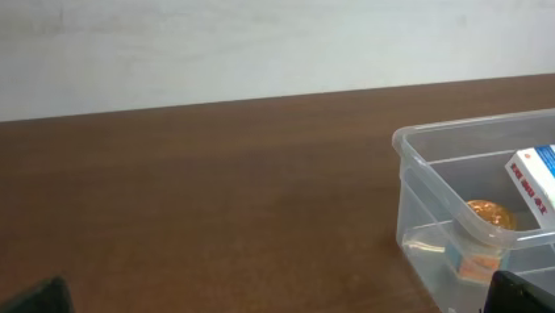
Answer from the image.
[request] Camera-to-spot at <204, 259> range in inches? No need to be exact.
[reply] Looking through the camera, the spot at <204, 259> is about 14 in away.
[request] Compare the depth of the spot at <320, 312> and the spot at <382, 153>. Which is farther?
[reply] In terms of distance to the camera, between the spot at <320, 312> and the spot at <382, 153> the larger belongs to the spot at <382, 153>.
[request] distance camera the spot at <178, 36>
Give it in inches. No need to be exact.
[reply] Seen from the camera, the spot at <178, 36> lies at a depth of 23 in.
